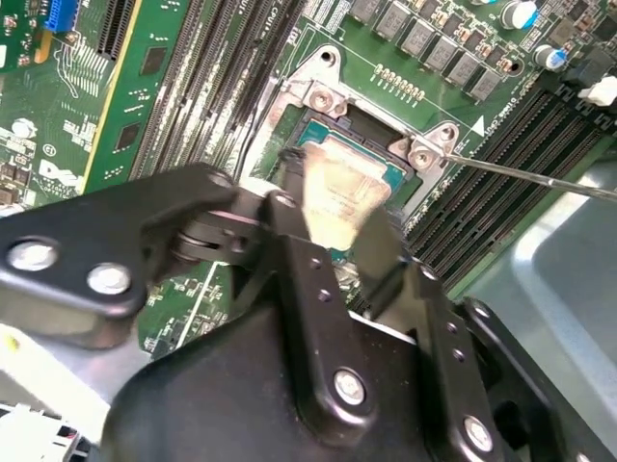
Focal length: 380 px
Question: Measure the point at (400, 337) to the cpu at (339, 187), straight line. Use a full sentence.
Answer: The distance of the point at (400, 337) from the cpu at (339, 187) is about 7.8 centimetres.

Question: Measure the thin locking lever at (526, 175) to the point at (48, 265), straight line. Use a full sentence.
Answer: The distance of the thin locking lever at (526, 175) from the point at (48, 265) is about 11.9 centimetres.

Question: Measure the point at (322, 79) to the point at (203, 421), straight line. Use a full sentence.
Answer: The distance of the point at (322, 79) from the point at (203, 421) is about 12.1 centimetres.

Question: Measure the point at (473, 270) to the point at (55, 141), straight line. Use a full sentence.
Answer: The distance of the point at (473, 270) from the point at (55, 141) is about 19.6 centimetres.

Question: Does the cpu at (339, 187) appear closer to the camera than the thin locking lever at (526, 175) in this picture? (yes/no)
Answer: no

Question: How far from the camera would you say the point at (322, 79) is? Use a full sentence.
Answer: The point at (322, 79) sits 14.0 centimetres from the camera.

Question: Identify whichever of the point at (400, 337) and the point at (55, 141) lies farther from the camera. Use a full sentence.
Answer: In this photo, of the point at (400, 337) and the point at (55, 141), the more distant one is the point at (55, 141).

